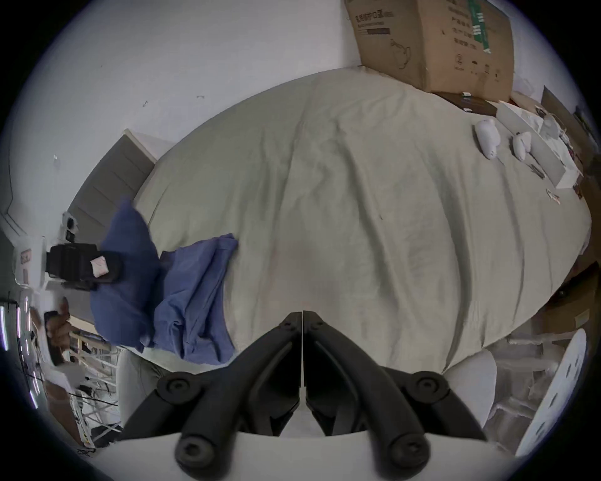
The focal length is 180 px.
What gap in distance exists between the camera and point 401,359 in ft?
0.39

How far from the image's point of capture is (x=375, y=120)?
0.29 metres

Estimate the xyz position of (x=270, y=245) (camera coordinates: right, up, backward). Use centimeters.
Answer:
(-3.8, -0.6, -22.5)

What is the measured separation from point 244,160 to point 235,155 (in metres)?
0.06

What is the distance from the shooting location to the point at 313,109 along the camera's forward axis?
38.3 cm

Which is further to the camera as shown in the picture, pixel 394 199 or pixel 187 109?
pixel 187 109

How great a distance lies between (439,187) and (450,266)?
0.355ft

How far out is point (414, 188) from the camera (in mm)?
193

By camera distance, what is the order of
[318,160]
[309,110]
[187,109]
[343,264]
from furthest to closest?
1. [187,109]
2. [309,110]
3. [318,160]
4. [343,264]

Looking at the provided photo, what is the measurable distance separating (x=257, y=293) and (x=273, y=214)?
11.0 centimetres

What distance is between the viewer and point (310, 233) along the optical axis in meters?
0.21

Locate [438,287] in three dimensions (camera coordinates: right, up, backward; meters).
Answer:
(0.135, -0.045, -0.136)

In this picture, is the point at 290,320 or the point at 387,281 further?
the point at 387,281

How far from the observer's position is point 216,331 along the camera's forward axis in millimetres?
190

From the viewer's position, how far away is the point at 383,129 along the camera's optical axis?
266mm

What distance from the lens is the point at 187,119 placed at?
2.595 feet

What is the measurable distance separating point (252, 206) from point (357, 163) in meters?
0.17

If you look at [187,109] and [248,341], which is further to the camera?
[187,109]

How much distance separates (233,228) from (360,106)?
0.40 m

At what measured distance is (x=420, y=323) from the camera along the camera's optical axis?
0.13 meters

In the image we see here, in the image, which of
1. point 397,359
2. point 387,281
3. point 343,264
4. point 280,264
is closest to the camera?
point 397,359

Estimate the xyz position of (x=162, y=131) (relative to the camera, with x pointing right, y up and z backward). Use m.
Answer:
(-0.914, 0.725, -0.791)

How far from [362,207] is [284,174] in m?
0.14
